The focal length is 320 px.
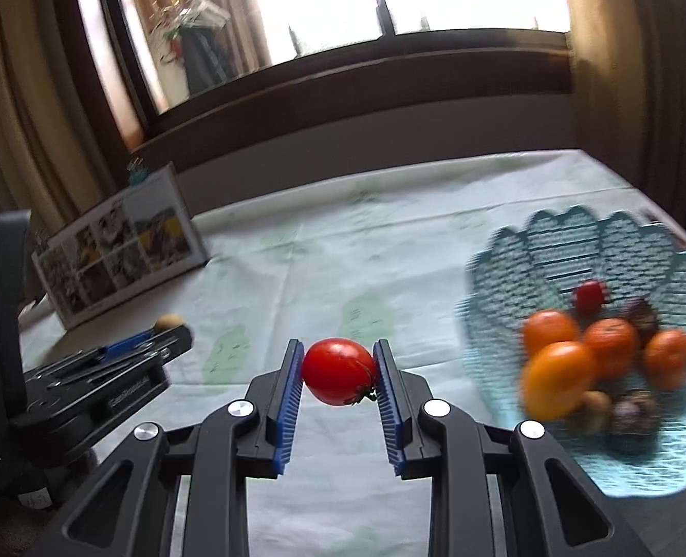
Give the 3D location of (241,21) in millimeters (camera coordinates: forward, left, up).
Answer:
(1443, 636, 1641)

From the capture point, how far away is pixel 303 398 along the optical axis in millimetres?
205

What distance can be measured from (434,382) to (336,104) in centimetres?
61.4

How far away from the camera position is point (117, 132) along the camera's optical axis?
0.617m

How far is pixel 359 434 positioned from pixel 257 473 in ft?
0.406

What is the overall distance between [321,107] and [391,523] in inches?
27.59

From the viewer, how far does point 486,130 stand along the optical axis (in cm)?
61.5

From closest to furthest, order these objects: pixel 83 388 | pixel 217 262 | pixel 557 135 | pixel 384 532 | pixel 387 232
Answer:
pixel 83 388, pixel 384 532, pixel 387 232, pixel 217 262, pixel 557 135

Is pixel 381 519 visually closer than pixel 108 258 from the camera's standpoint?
Yes

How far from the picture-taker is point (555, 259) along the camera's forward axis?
0.202 m

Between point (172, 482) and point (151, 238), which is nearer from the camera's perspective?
point (172, 482)

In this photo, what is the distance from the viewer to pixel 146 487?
47 millimetres

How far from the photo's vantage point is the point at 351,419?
0.606ft

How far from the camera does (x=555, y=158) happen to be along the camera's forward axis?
1.238 ft

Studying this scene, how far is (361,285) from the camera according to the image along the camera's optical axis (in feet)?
0.921

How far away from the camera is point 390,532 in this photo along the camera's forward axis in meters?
0.123

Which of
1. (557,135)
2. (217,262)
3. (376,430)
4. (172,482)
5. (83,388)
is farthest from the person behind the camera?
(557,135)

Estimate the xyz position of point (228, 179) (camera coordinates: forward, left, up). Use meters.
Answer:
(0.714, 0.280, 0.243)

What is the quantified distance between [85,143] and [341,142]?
72.5 cm

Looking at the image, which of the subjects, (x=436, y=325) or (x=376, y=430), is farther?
(x=436, y=325)

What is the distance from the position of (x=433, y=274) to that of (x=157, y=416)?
26.7cm

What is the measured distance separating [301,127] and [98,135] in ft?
1.932

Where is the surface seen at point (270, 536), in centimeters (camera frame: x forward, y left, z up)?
(13.1, 4.0, -14.7)
